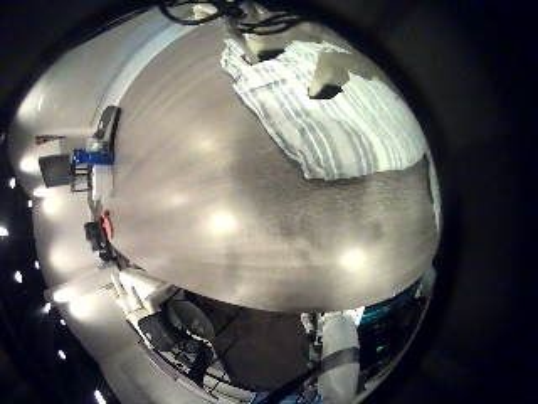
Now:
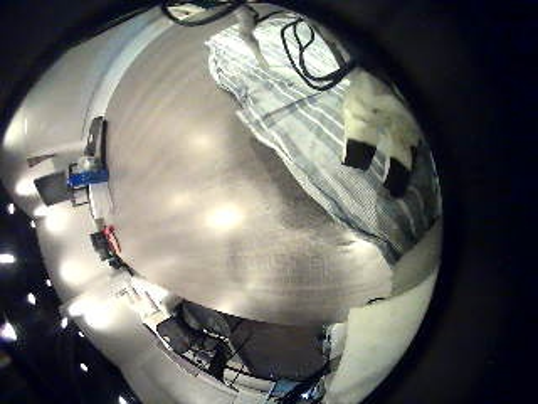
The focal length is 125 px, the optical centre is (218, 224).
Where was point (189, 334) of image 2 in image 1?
[172, 333]
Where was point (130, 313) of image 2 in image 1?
[114, 308]
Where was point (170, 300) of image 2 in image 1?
[156, 296]
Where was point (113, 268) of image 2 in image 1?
[102, 260]
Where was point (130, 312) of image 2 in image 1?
[114, 306]
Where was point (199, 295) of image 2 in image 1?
[185, 279]
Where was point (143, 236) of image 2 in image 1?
[138, 219]
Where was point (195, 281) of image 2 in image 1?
[183, 264]
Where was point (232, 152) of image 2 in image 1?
[230, 138]
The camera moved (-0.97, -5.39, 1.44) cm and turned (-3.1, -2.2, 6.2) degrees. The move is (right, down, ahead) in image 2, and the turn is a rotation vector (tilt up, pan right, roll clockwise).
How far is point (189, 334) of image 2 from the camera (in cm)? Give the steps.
Match in image 1: (172, 333)
Lens distortion: too large to triangulate
Depth ≈ 99.0 cm
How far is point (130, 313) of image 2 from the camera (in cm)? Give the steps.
Match in image 1: (114, 308)
Lens distortion: too large to triangulate
Depth ≈ 279.8 cm
